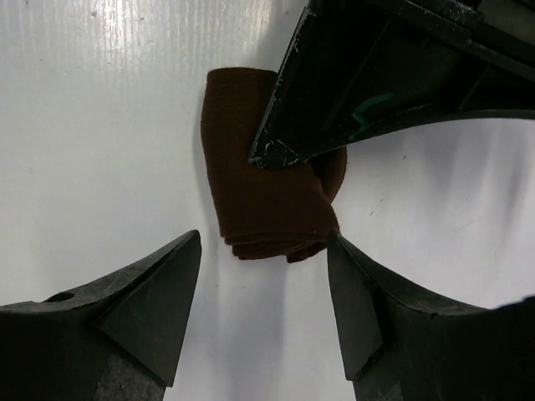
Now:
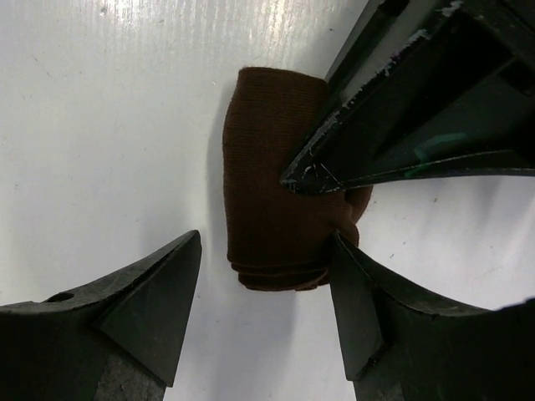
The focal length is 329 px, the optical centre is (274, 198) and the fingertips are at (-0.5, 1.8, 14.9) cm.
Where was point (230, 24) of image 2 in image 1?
[200, 16]
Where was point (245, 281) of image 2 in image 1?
[238, 253]
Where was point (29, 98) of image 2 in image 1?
[36, 92]
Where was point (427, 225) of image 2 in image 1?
[401, 181]
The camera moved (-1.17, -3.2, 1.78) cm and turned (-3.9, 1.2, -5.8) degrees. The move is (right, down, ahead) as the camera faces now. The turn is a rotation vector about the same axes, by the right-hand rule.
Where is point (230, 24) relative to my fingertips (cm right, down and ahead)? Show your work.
In image 1: (200, 16)
Lens distortion: small
With the camera's turn undone = (200, 16) rotated by (3.9, -1.2, 5.8) degrees = (210, -23)
Parallax in y = -23 - 24 = -47 px
Pixels from centre = -23 - 198 = -221 px
Depth = (focal length × move down - pixels from centre × move ahead) / parallax = (329 × (-3.2) - (-221) × 1.78) / (-47) = (-1052.8 - (-393.38)) / (-47) = -659.42 / (-47) = 14.0 cm
Right of the camera = (x - centre x) × depth / focal length = (230 - 274) × 14.0 / 329 = -1.9 cm
Down from the camera = (y - centre y) × depth / focal length = (24 - 198) × 14.0 / 329 = -7.4 cm
From the fingertips = (right, down, depth) - fingertips = (-1.9, -7.4, 14.0) - (-0.5, 1.8, 14.9) = (-1.4, -9.2, -0.9) cm
Between the fingers? no
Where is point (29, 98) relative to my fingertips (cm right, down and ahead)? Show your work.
In image 1: (36, 92)
Lens distortion: small
With the camera's turn undone = (36, 92) rotated by (3.9, -1.2, 5.8) degrees = (32, 40)
Parallax in y = 40 - 98 = -58 px
Pixels from centre = 40 - 198 = -158 px
Depth = (focal length × move down - pixels from centre × move ahead) / parallax = (329 × (-3.2) - (-158) × 1.78) / (-58) = (-1052.8 - (-281.24)) / (-58) = -771.56 / (-58) = 13.3 cm
Right of the camera = (x - centre x) × depth / focal length = (29 - 274) × 13.3 / 329 = -9.9 cm
Down from the camera = (y - centre y) × depth / focal length = (98 - 198) × 13.3 / 329 = -4.0 cm
From the fingertips = (right, down, depth) - fingertips = (-9.9, -4.0, 13.3) - (-0.5, 1.8, 14.9) = (-9.4, -5.8, -1.6) cm
Between the fingers? no
